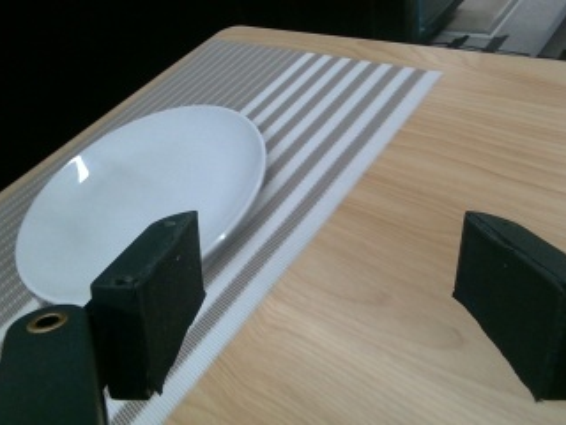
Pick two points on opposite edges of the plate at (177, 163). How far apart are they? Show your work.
True span ≈ 19.8 cm
Opposite edges: (17, 248), (264, 152)
Span in pixels = √((264 - 17)² + (248 - 152)²) = 265 px
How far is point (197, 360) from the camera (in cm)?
21.2
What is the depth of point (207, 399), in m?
0.197
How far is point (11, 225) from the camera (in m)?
0.339
